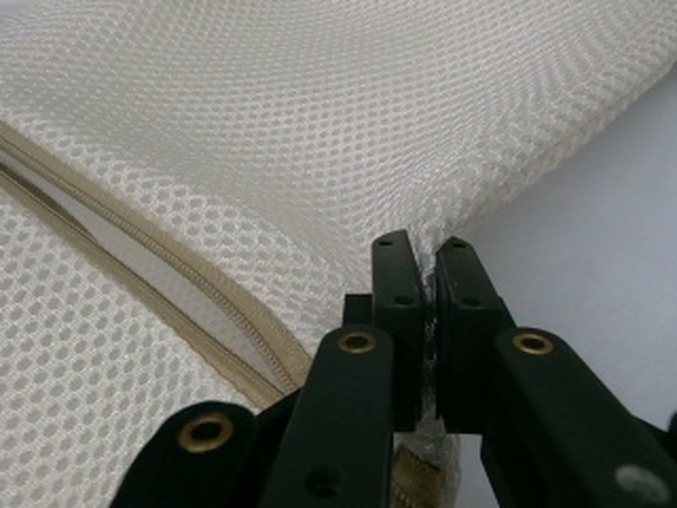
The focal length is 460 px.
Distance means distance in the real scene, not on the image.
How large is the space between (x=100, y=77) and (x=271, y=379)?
0.156 metres

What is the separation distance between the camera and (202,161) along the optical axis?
170 millimetres

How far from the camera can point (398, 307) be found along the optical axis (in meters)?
0.075

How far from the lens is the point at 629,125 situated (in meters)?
0.169

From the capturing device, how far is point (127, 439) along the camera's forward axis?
10.4 cm

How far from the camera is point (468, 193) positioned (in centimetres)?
11.3

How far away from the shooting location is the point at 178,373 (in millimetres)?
109

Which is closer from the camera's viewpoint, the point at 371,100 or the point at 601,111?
the point at 601,111

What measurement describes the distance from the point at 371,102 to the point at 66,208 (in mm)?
110

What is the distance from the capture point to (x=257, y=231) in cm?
11.2

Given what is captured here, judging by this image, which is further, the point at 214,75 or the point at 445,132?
the point at 214,75

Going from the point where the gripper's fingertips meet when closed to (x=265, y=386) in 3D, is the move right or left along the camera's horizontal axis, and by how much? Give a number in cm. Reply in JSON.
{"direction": "left", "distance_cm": 3.4}

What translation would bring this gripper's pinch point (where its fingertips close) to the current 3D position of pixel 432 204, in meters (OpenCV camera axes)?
(0.005, -0.019, 0.001)

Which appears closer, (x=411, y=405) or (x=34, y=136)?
(x=411, y=405)

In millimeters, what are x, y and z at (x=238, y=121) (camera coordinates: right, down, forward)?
(-38, -51, 183)

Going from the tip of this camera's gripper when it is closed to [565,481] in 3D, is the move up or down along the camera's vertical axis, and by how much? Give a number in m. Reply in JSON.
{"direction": "down", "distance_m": 0.018}

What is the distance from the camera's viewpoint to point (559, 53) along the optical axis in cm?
15.5

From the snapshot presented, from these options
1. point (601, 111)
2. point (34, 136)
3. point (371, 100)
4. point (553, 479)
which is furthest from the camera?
point (371, 100)

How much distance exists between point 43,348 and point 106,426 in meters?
0.031

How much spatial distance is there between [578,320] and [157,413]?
0.117 m

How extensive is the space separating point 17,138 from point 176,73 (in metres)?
0.066

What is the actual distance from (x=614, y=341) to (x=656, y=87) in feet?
0.387

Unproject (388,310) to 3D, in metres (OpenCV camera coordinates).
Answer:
(0.008, 0.009, 0.076)

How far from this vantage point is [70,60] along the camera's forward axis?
19.6 cm

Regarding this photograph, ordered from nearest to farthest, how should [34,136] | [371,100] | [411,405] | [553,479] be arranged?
[553,479]
[411,405]
[34,136]
[371,100]

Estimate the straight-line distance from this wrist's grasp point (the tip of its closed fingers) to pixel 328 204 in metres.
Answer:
0.054

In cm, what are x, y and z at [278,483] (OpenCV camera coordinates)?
(-0.6, 2.3, 4.7)
